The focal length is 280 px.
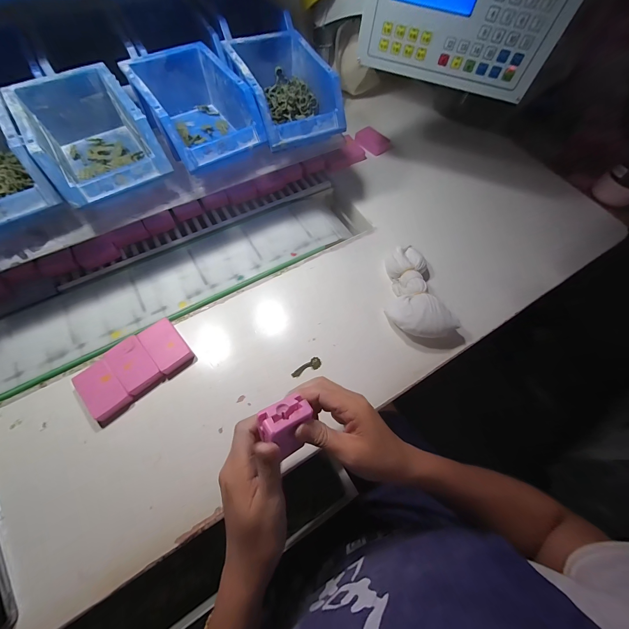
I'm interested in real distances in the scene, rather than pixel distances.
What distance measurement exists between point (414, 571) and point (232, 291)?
0.389 meters

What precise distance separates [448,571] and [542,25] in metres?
0.603

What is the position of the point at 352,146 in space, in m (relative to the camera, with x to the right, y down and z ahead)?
(0.082, -0.361, 0.606)

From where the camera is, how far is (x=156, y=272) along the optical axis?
17.63 inches

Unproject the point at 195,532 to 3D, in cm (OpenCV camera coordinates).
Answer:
(-13.2, 24.1, 31.3)

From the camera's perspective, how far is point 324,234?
500 mm

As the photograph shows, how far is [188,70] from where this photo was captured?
42.0 cm

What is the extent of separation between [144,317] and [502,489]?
0.498 meters

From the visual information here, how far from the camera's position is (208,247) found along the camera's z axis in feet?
1.559

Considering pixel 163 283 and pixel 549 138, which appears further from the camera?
pixel 549 138

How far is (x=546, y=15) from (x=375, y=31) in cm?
20.6

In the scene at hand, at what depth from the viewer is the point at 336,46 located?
0.587 meters

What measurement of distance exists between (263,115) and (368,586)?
53.1 cm

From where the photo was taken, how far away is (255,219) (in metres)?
0.507

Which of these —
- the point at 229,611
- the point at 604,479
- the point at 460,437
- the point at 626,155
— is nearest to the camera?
the point at 229,611

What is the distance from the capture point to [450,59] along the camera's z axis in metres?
0.396

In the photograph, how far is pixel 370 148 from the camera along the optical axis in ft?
1.977

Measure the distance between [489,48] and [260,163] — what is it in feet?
1.118

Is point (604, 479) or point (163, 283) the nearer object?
point (163, 283)

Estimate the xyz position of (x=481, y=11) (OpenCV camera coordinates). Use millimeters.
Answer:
(208, -378, 353)

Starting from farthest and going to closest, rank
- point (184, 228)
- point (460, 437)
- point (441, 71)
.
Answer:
point (460, 437)
point (184, 228)
point (441, 71)

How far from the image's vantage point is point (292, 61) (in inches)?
18.45

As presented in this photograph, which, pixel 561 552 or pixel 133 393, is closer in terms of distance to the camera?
pixel 561 552
